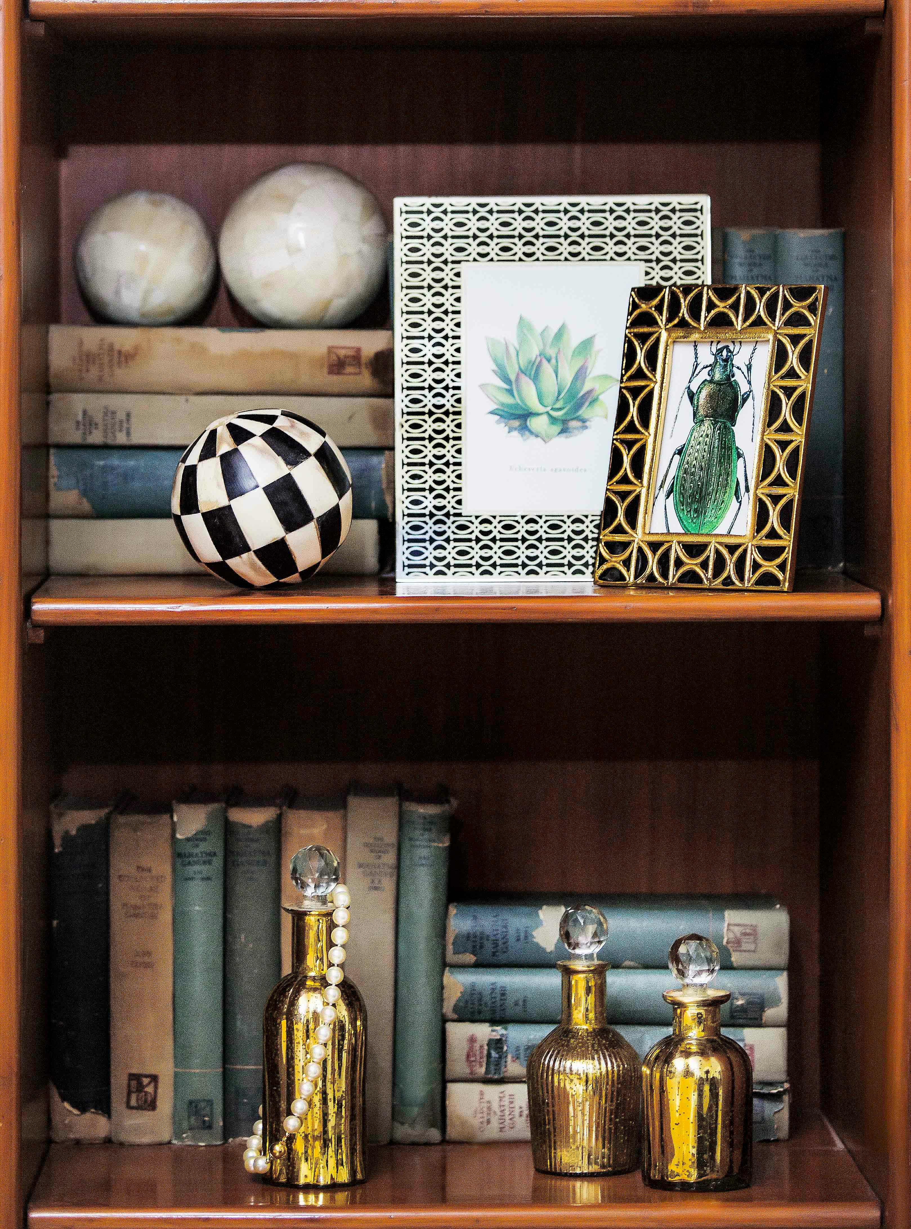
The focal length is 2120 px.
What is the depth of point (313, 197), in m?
1.33
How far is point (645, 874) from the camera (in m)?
1.44
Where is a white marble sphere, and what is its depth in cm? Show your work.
Location: (304, 247)
Endpoints: (229, 285), (379, 208)
Size in the image = sqrt((379 - 229)**2 + (285 - 208)**2) = 169 px
True size ~ 10.6 cm
Distance from the camera = focal length * true size / size in the image = 2120 * 10.6 / 169 = 133.0 cm
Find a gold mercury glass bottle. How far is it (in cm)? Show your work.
Location: (294, 1040)
Endpoints: (311, 846), (316, 1185)
Size in the image = sqrt((316 - 311)**2 + (1185 - 846)**2) = 339 px
True size ~ 19.8 cm
Distance from the camera = focal length * true size / size in the image = 2120 * 19.8 / 339 = 123.8 cm
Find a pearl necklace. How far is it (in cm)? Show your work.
Location: (315, 1046)
Endpoints: (268, 1171), (347, 889)
Size in the image = sqrt((347 - 268)**2 + (1171 - 889)**2) = 293 px
True size ~ 17.1 cm
Distance from the camera = focal length * true size / size in the image = 2120 * 17.1 / 293 = 123.7 cm
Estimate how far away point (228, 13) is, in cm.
121.1
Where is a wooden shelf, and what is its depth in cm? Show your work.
Location: (431, 603)
Endpoints: (37, 603), (879, 603)
Size in the image = 879 - 37 = 842 px
True size ~ 47.9 cm
Distance from the camera = focal length * true size / size in the image = 2120 * 47.9 / 842 = 120.6 cm
